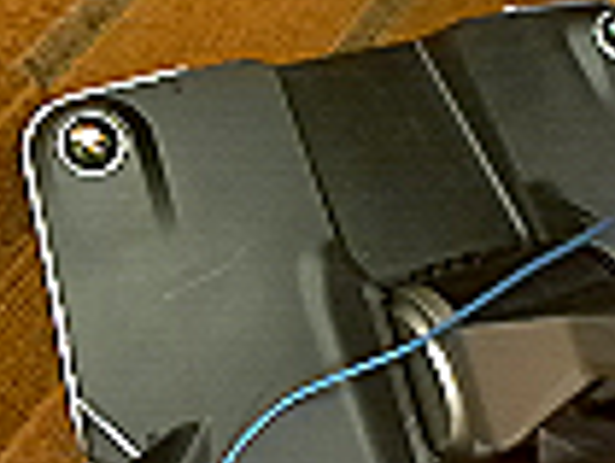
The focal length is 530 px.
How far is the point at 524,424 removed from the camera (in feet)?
1.045

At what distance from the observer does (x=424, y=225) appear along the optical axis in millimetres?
492

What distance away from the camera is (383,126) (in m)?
0.519

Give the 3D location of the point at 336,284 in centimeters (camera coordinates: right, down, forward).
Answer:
(2.3, 4.2, 42.8)

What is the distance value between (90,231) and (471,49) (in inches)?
15.80

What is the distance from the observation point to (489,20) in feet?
1.800

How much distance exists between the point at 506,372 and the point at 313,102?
0.305 meters

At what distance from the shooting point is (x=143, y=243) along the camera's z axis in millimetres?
415

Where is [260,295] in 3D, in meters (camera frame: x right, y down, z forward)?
(-0.037, 0.051, 0.421)

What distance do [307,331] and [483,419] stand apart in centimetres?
14.0

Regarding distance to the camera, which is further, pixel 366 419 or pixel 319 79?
pixel 319 79

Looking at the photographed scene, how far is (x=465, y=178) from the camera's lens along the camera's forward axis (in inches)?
20.27

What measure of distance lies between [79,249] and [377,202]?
0.849 feet

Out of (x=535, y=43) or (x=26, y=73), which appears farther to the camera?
(x=26, y=73)

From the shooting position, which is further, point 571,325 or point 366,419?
point 366,419

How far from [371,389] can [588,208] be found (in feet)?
0.935

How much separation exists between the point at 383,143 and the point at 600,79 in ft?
0.795

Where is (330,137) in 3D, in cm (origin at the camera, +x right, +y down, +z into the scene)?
(2.2, -8.9, 50.4)

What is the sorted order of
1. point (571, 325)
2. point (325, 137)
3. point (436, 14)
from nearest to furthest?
1. point (571, 325)
2. point (325, 137)
3. point (436, 14)

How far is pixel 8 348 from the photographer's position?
63.4cm

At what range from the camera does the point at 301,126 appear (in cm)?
50.1

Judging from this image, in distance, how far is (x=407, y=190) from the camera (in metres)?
0.502

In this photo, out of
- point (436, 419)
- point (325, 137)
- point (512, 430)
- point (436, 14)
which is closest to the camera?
point (512, 430)
